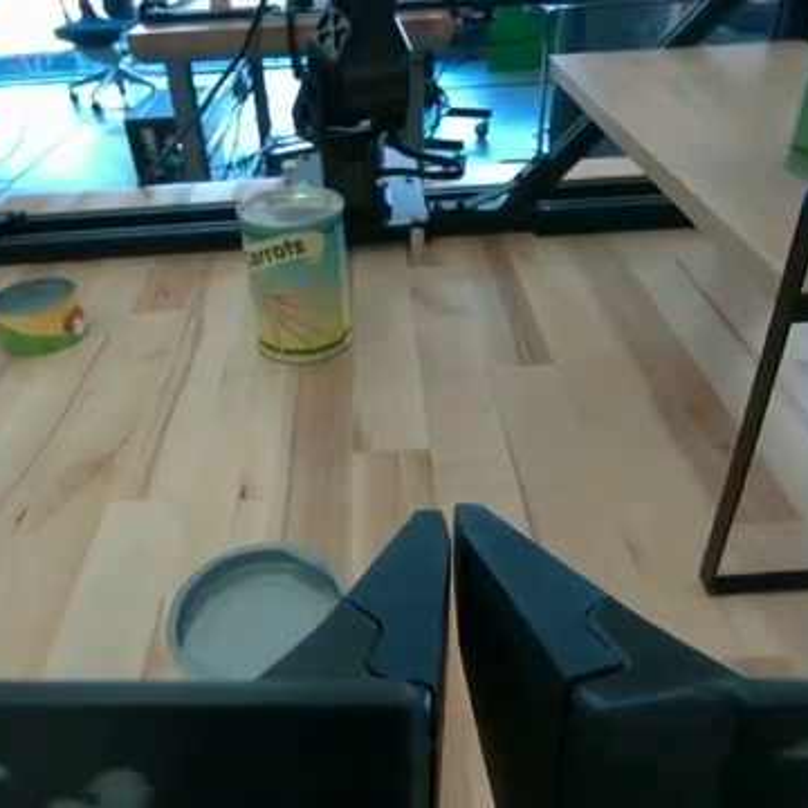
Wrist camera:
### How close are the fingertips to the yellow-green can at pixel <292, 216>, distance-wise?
About 14 in.

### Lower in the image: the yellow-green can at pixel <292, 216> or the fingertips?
The fingertips.

